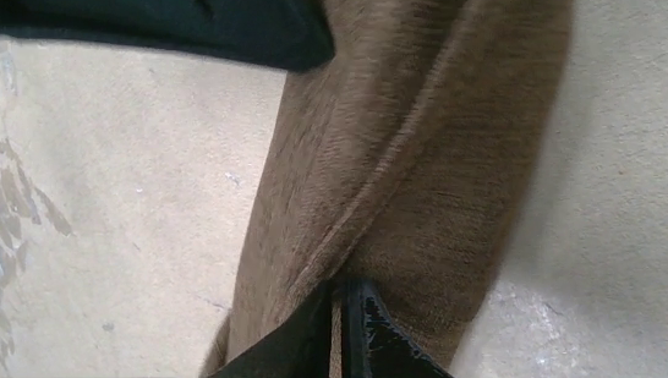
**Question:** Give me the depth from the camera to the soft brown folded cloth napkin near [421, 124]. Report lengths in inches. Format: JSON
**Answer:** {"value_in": 5.7}

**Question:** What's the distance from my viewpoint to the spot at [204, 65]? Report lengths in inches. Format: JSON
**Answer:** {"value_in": 7.7}

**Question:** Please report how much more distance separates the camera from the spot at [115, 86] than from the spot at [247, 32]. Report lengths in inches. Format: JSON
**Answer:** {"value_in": 3.4}

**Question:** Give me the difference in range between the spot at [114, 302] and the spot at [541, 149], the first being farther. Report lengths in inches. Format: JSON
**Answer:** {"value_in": 5.3}

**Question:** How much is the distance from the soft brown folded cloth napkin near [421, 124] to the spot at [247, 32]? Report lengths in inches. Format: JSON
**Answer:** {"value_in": 2.1}

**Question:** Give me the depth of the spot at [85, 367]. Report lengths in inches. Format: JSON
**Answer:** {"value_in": 12.1}

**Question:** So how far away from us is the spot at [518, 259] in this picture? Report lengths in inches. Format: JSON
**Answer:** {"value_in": 5.8}

